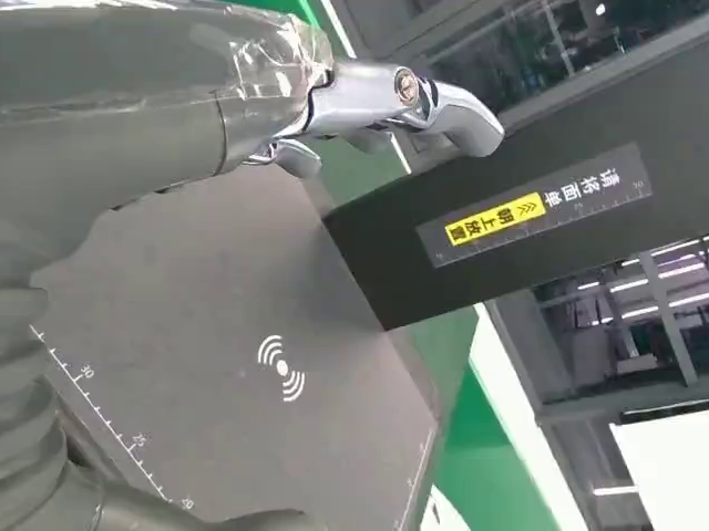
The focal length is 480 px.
(1) How much is the distance from pixel <658, 188> to pixel <592, 126>?
Options: 3.4 cm | 1.6 cm | 7.3 cm
Solution: 7.3 cm
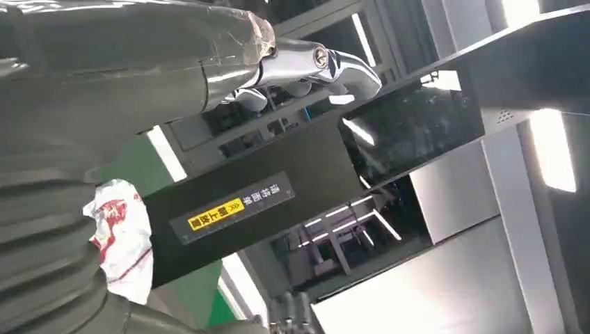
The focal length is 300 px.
(2) How much is the distance from the black post @ <278, 188> to pixel <352, 146>?
Options: 13.4 cm | 9.2 cm
Solution: 13.4 cm
